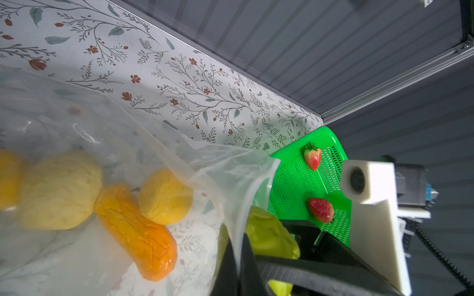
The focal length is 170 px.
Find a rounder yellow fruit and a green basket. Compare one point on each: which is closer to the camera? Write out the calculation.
Rounder yellow fruit: at (165, 196), depth ~ 18.0 cm
Green basket: at (298, 183), depth ~ 49.3 cm
Depths: 18.0 < 49.3
Closer: rounder yellow fruit
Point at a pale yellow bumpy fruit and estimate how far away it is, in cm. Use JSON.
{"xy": [61, 184], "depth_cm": 17.1}
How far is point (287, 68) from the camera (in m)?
0.543
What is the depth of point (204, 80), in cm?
40.4
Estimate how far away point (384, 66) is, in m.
0.550
